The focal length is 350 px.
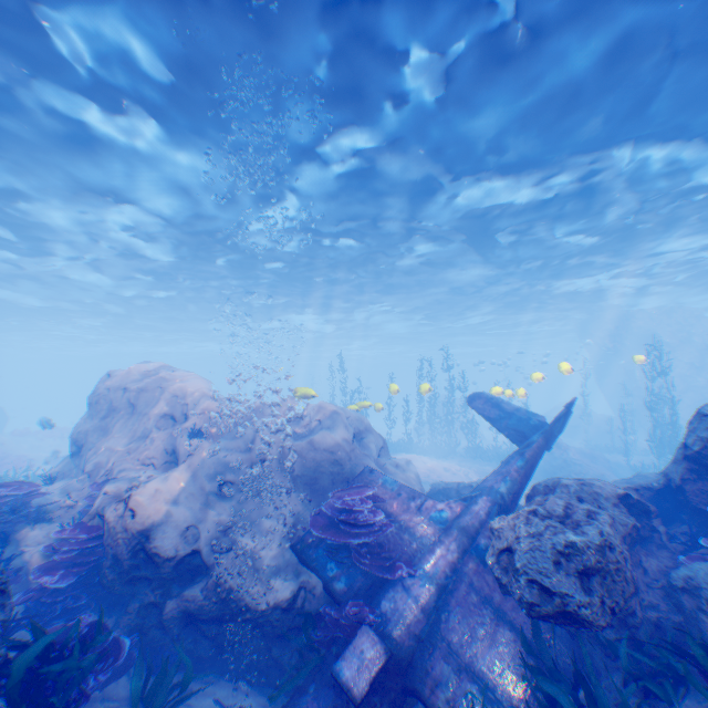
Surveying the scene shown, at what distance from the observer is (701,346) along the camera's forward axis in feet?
104

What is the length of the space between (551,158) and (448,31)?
258 inches

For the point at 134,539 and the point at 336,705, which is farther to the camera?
the point at 134,539

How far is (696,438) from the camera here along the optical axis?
668cm

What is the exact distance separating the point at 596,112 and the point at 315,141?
859cm

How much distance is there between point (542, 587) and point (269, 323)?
125ft

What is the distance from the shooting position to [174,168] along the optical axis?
13109mm

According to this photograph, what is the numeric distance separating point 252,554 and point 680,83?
16.0 m

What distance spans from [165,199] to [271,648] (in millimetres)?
16194

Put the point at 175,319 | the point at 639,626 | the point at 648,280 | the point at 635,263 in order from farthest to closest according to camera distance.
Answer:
the point at 175,319, the point at 648,280, the point at 635,263, the point at 639,626

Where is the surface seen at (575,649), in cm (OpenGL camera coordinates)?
(372, -496, -594)

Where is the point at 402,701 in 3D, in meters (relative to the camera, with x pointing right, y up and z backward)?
(0.77, -5.60, -5.70)

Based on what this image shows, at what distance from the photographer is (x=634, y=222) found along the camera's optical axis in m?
17.3

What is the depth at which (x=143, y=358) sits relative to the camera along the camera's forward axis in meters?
75.8

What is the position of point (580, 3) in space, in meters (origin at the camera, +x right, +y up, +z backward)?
(4.90, 7.58, -7.66)

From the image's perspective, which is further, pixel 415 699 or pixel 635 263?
pixel 635 263

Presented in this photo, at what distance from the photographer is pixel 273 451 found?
902cm

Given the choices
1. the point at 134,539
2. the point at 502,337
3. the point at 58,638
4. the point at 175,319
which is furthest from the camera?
the point at 502,337

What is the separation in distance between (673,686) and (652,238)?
21.2 m

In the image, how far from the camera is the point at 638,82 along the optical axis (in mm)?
9570

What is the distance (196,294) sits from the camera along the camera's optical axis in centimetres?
2905

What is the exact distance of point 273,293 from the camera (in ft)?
94.5

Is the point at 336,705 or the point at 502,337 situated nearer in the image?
the point at 336,705
